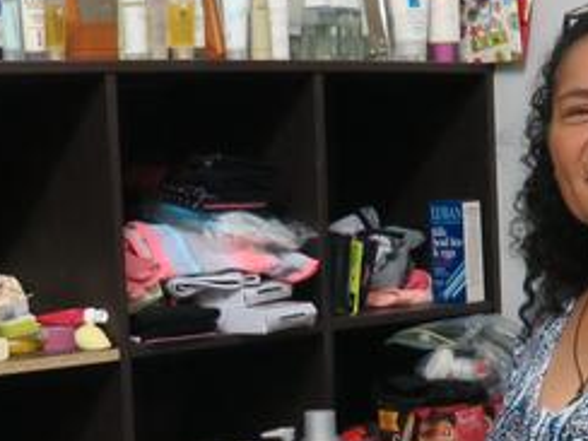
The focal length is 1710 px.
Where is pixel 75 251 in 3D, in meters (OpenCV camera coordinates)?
(-0.28, 0.04, 2.15)

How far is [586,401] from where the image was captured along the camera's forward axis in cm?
191

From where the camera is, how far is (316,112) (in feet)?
7.64

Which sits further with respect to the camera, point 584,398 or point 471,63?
point 471,63

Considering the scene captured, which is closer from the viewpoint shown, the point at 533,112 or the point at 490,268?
the point at 533,112

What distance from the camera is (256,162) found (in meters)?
2.36

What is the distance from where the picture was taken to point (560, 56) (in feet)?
6.65

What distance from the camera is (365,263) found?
2433 millimetres

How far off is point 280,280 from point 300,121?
0.23m

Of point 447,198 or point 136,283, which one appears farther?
point 447,198

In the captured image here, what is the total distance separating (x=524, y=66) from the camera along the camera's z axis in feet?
8.58

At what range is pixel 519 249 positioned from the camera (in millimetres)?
2290

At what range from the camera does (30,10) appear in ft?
6.90

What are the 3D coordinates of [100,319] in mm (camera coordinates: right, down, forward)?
(-238, 121, 2087)

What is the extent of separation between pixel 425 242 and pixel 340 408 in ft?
0.93

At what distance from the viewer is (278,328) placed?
7.34 feet

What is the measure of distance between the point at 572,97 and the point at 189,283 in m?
0.55

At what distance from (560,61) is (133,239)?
23.6 inches

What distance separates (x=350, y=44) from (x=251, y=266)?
404mm

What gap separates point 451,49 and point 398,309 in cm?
40

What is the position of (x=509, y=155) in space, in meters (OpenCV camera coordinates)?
(0.33, -0.10, 2.65)
